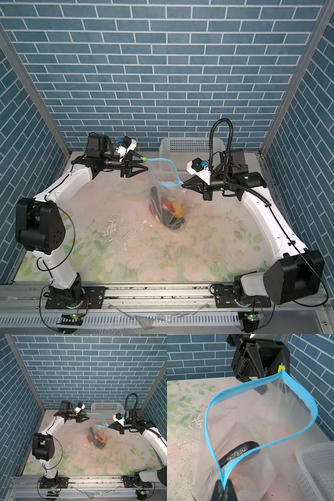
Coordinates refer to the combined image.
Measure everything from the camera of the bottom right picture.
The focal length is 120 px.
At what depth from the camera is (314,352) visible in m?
0.631

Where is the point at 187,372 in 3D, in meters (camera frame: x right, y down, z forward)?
(-0.381, -0.256, 0.684)

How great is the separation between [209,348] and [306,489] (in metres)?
0.706

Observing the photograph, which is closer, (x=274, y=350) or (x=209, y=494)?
(x=209, y=494)

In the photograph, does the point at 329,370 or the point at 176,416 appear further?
the point at 329,370

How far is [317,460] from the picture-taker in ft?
1.358

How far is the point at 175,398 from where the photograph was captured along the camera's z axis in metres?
0.544

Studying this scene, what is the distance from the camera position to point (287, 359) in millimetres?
251

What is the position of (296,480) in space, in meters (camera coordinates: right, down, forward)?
(0.137, 0.185, 0.432)

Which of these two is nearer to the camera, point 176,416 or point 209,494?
point 209,494

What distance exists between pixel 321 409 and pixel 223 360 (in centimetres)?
54.9

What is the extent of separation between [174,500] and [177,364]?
632mm

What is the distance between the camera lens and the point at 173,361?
0.608 meters

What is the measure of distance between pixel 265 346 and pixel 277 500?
0.373 m

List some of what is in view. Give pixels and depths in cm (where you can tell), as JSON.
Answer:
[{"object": "light blue zipper", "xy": [233, 389], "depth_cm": 13.5}, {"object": "dark aubergine", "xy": [239, 451]}]

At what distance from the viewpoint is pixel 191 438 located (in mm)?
432

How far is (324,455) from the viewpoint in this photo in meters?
0.416

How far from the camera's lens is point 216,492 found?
77 millimetres
